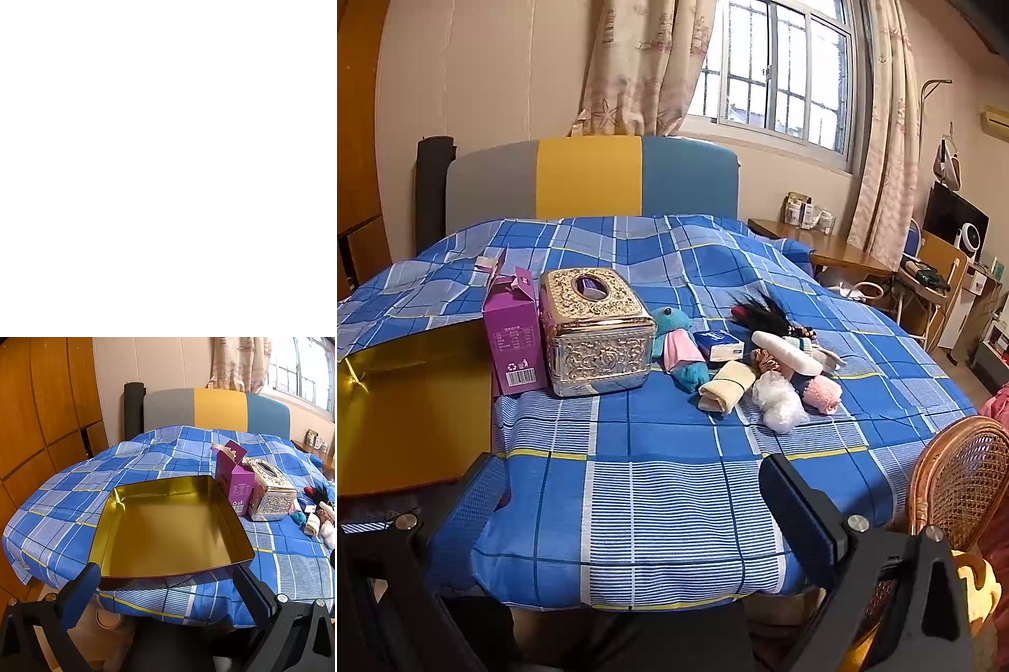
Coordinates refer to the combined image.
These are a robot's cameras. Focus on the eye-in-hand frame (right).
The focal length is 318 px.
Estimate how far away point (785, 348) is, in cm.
38.1
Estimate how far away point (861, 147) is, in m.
1.128
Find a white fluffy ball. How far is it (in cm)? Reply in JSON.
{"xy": [777, 401], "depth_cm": 34.4}
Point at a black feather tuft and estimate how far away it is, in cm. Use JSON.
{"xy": [763, 310], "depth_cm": 44.6}
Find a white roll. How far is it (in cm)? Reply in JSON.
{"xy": [785, 352], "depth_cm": 37.8}
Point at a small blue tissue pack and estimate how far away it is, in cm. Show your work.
Location: (719, 345)
Endpoints: (698, 347), (744, 347)
Span in pixels = 744 - 698 = 46 px
Real span ~ 6.6 cm
Distance from the camera = focal length * real span / span in pixels = 318 * 6.6 / 46 = 45.6 cm
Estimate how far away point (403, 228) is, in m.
1.191
